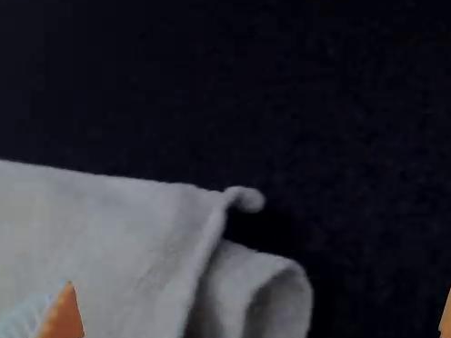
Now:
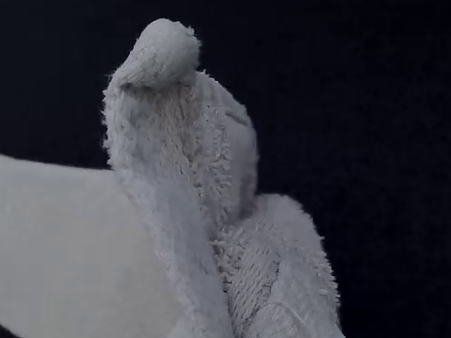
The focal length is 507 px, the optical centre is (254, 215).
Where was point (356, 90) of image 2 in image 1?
[156, 19]
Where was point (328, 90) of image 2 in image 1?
[137, 27]
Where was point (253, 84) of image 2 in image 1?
[88, 43]
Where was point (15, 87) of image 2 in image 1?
out of view
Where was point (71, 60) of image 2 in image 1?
out of view
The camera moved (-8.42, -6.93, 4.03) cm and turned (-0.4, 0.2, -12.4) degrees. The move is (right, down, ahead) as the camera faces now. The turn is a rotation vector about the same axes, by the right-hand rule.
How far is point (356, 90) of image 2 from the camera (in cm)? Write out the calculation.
Match in image 1: (156, 19)
Lens distortion: too large to triangulate
Depth by eye ~ 24.0 cm
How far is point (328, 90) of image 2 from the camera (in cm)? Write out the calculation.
Match in image 1: (137, 27)
Lens distortion: too large to triangulate
Depth by eye ~ 24.6 cm
